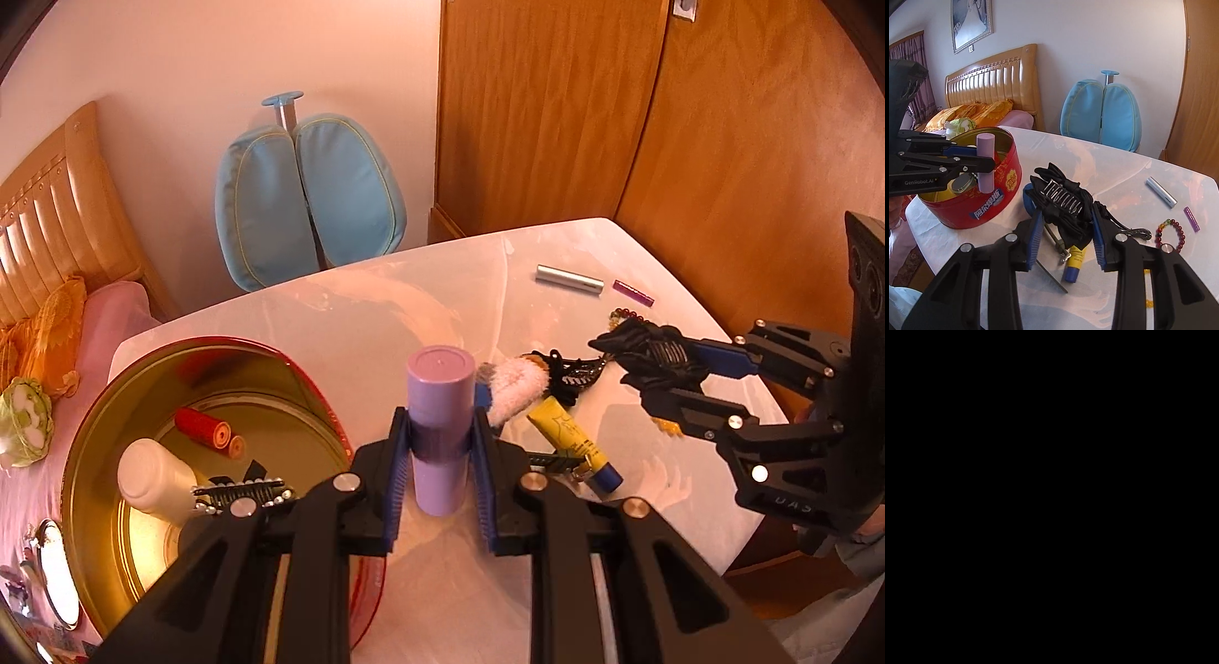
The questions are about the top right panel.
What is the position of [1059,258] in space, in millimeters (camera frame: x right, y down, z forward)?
(6, 142, 205)

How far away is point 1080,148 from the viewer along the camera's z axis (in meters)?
0.412

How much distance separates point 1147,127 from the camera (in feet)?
3.176

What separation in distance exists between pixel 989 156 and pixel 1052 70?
3.766 ft

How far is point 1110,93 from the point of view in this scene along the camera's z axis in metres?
0.677

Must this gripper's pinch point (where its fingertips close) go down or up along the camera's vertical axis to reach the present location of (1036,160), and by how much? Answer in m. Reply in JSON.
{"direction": "up", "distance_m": 0.051}

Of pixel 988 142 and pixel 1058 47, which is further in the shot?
pixel 1058 47

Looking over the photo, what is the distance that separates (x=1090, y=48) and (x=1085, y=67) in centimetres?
15.3

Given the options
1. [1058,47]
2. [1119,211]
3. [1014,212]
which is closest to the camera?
[1119,211]

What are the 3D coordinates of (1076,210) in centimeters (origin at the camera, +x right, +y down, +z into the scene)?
(1.6, 3.2, 10.6)

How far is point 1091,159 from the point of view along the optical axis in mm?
373

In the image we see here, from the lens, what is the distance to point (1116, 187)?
0.299 meters

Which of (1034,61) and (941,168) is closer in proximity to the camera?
(941,168)

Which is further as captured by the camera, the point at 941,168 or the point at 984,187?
the point at 984,187

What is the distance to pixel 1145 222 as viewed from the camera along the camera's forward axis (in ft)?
0.746

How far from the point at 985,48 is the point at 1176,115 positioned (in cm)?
181.2

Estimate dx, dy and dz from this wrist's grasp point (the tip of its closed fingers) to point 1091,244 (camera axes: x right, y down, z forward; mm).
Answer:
(44, 86, 89)

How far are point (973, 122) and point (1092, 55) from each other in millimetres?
986

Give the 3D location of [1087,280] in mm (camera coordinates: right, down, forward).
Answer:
(44, 165, 172)

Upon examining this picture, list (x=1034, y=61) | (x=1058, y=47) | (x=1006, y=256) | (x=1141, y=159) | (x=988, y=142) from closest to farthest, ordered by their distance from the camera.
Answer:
(x=1006, y=256), (x=988, y=142), (x=1141, y=159), (x=1058, y=47), (x=1034, y=61)

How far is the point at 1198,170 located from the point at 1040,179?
0.600 metres

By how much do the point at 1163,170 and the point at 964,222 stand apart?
454mm

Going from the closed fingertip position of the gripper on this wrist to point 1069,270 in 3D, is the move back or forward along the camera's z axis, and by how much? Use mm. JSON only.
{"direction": "forward", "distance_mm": 50}

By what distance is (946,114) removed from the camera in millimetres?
1507

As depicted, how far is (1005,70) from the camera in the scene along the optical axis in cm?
114.6

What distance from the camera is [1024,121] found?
1.158 metres

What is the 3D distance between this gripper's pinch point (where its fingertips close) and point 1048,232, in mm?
138
